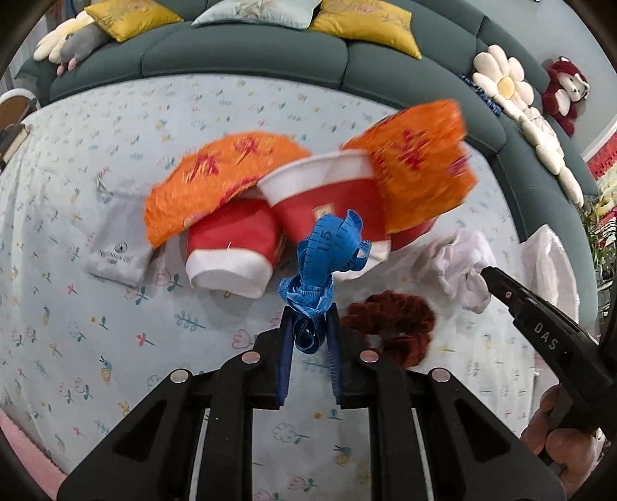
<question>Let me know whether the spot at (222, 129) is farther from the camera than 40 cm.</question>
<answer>Nope.</answer>
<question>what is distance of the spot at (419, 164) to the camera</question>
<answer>Around 12.9 cm.</answer>
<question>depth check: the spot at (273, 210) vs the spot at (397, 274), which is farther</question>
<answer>The spot at (397, 274).</answer>
